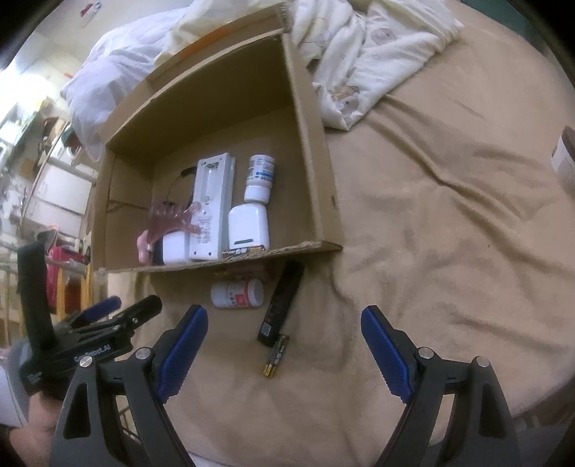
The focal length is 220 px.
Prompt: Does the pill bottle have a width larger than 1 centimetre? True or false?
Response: True.

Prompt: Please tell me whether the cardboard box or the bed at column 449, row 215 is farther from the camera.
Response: The bed is the more distant one.

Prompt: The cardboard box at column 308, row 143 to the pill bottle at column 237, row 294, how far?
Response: 14.2 centimetres

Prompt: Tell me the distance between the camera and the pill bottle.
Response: About 19.4 centimetres.

